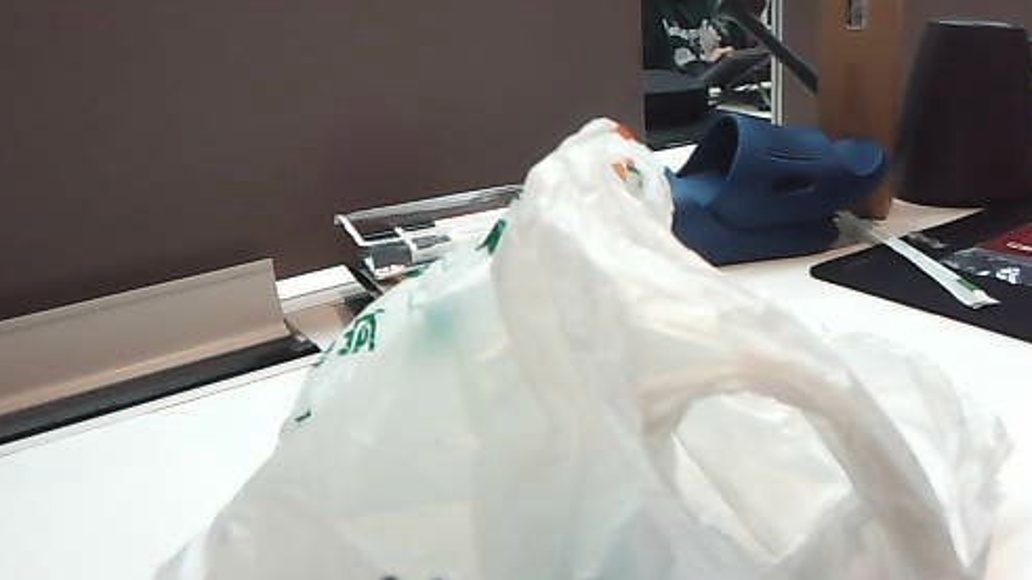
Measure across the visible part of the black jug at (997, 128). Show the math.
True size ≈ 16.9 cm
Opposite edges: (983, 204), (1016, 27)
Apparent size = √((1016 - 983)² + (204 - 27)²) = 180 px
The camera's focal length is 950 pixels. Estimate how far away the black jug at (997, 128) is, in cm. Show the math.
Distance = focal length × true size / apparent size = 950 × 16.9 / 180 = 89.2 cm
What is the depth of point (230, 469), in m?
0.566
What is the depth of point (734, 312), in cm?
21.1
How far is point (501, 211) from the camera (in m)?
0.792
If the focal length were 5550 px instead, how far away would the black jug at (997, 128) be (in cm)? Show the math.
Distance = focal length × true size / apparent size = 5550 × 16.9 / 180 = 521.1 cm
